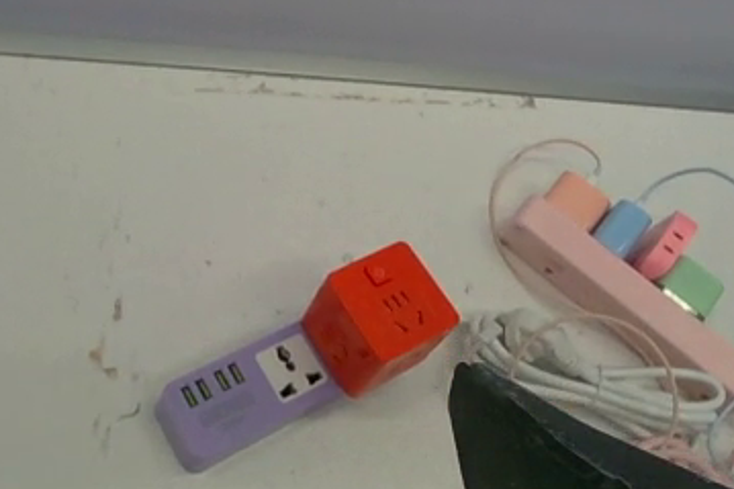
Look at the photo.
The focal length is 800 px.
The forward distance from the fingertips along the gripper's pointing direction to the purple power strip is 0.16 meters.
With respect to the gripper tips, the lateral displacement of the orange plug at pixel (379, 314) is 0.07 meters right.
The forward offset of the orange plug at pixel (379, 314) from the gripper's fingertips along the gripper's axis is 0.18 meters.
